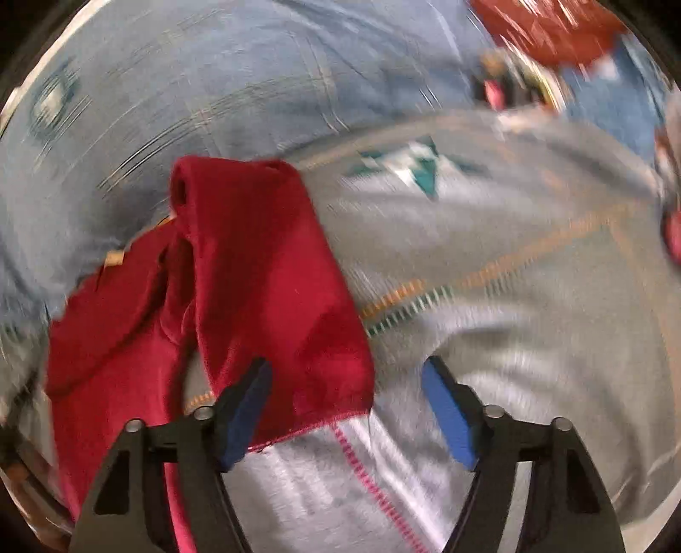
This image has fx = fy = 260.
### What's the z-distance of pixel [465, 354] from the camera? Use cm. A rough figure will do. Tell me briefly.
Estimated at 12 cm.

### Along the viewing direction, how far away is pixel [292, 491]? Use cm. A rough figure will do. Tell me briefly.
It's about 10 cm away.

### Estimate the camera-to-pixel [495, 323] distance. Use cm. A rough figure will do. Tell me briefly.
About 12 cm from the camera.

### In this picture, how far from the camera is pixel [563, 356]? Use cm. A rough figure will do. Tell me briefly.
It's roughly 10 cm from the lens.

